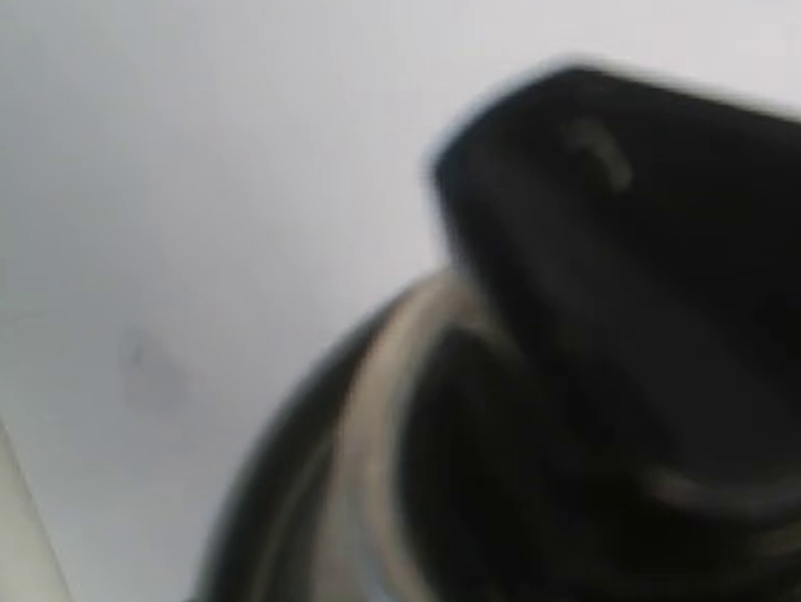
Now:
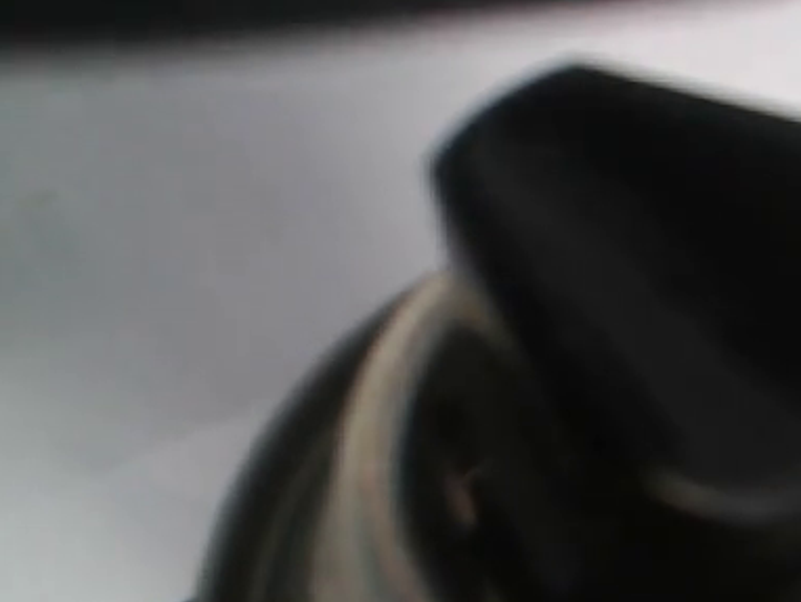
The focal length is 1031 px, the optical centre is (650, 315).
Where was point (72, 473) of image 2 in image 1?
out of view
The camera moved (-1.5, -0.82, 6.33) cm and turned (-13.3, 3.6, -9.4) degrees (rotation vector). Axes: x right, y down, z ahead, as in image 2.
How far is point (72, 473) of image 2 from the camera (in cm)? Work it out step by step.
In image 1: out of view, so can't triangulate
Depth ~ 14.0 cm
